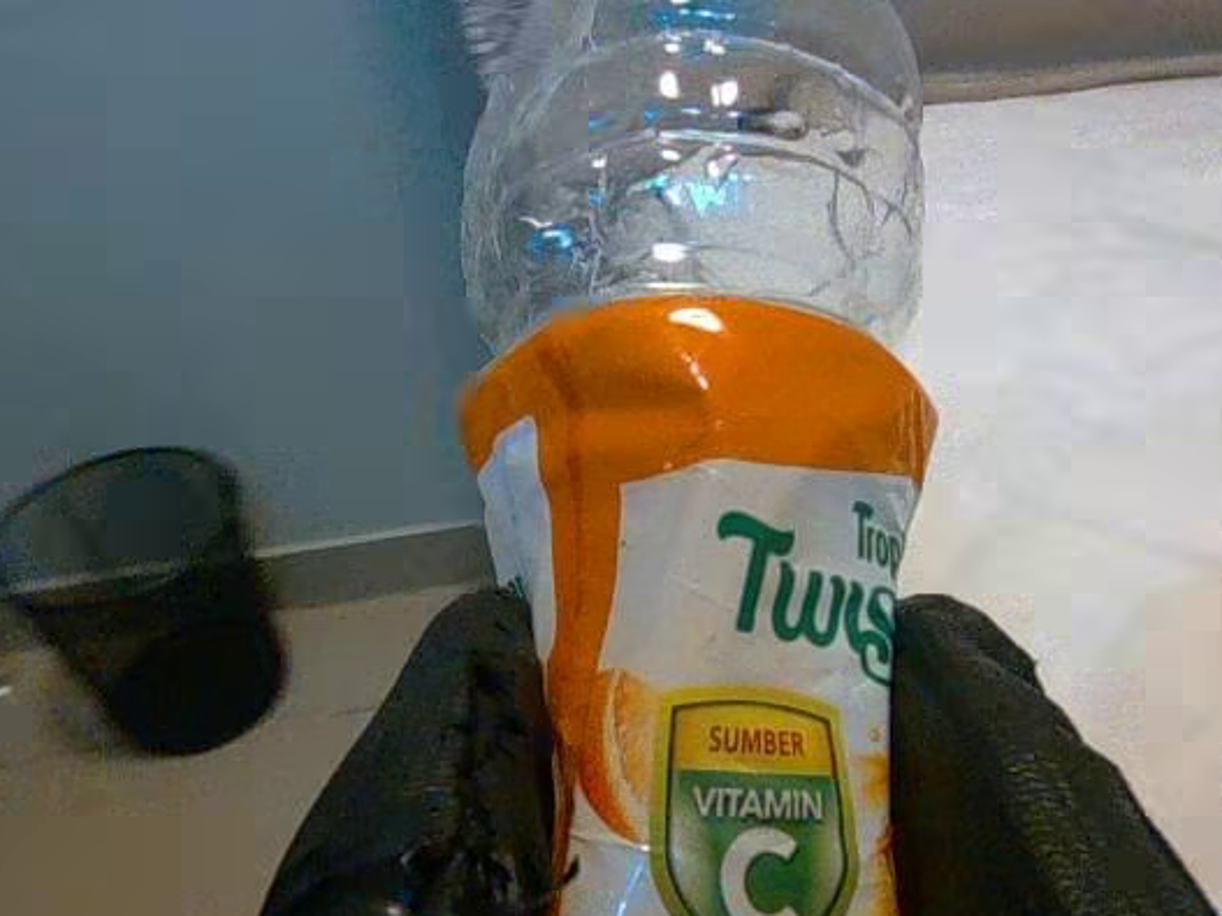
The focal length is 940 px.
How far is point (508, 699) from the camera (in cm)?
7.4
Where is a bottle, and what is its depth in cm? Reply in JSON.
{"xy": [696, 427], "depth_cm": 7.5}
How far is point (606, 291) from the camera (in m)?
0.09
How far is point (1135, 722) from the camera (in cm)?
31.3
